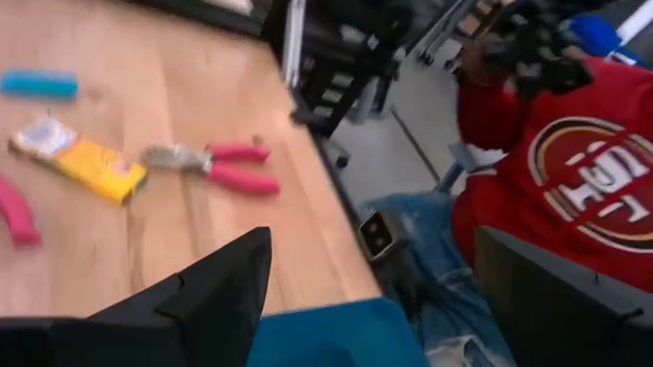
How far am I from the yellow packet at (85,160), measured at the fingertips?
30.0 cm
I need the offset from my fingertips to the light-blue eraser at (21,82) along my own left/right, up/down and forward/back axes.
Left by 29.6 cm, up by 2.0 cm, forward by 24.2 cm
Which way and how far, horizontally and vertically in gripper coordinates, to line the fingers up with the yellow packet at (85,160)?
Left by 22.2 cm, down by 3.9 cm
